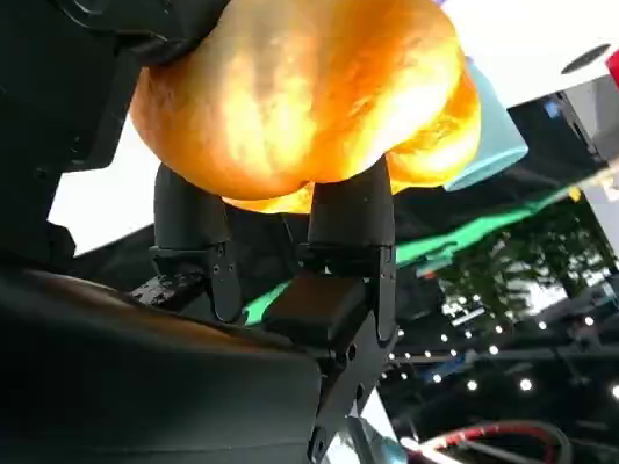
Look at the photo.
For this image, determine the depth of the spot at (525,408).
3.9 m.
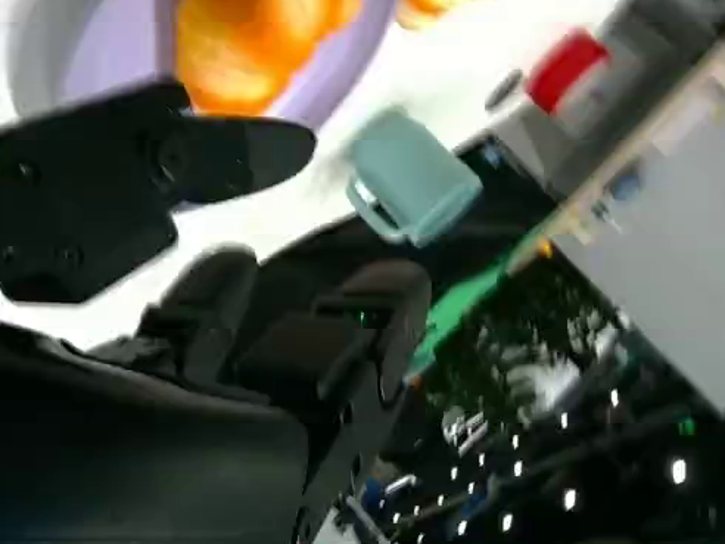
For this image, determine the depth of the plate at pixel (90,44).
0.2 m.
